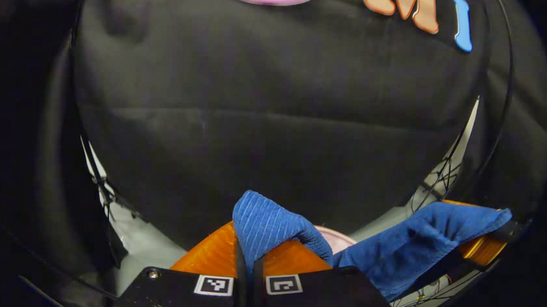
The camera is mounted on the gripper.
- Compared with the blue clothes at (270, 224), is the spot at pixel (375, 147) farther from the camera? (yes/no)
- yes
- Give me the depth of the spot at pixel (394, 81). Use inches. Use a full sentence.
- The camera is separated from the spot at pixel (394, 81) by 18.5 in.
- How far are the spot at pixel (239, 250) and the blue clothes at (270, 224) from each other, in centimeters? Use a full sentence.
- The distance of the spot at pixel (239, 250) from the blue clothes at (270, 224) is about 2.7 cm.
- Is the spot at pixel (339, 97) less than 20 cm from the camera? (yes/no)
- no
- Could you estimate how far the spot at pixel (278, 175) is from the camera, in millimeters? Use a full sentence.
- In camera coordinates, the spot at pixel (278, 175) has a depth of 580 mm.
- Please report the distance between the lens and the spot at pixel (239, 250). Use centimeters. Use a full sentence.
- The camera is separated from the spot at pixel (239, 250) by 10.4 cm.
